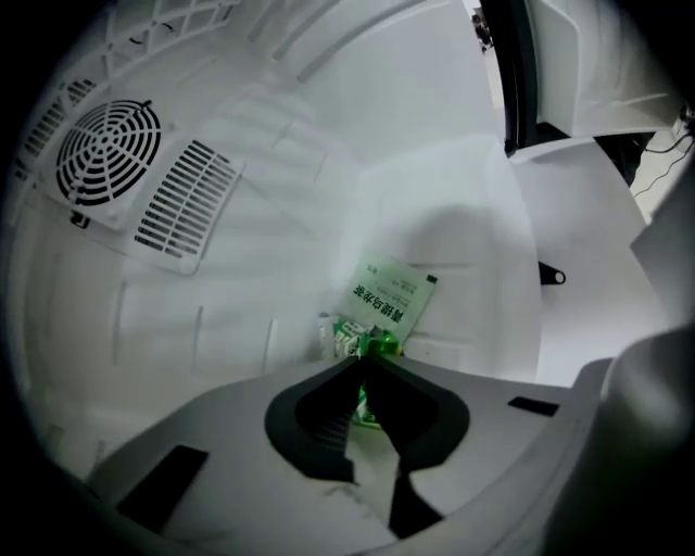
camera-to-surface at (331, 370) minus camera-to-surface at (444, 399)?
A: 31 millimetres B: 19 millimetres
A
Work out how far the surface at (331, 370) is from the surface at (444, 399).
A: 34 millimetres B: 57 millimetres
B
